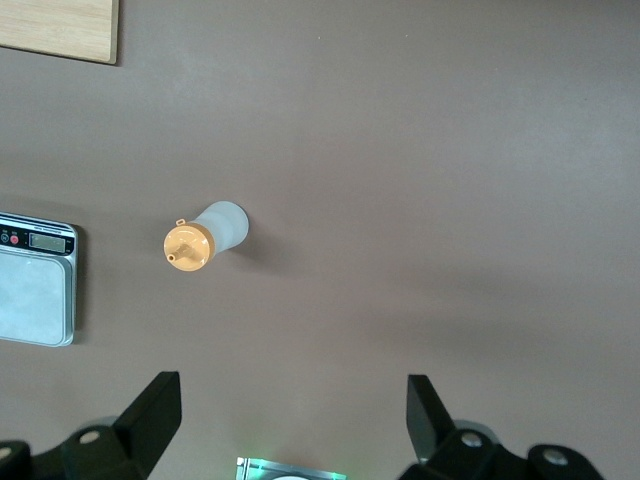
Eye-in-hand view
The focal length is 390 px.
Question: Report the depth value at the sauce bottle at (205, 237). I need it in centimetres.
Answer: about 43.2 centimeters

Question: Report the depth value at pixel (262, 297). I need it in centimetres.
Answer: about 61.1 centimeters

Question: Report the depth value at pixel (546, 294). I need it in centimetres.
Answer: about 59.2 centimeters

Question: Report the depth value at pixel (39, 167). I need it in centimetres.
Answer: about 57.8 centimeters

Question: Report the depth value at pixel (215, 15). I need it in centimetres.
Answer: about 52.4 centimeters

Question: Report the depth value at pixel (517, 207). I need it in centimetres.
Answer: about 56.5 centimeters

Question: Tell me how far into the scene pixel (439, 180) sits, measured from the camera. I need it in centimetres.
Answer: about 56.1 centimeters

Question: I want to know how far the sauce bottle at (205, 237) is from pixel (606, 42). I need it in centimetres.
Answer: about 57.9 centimeters

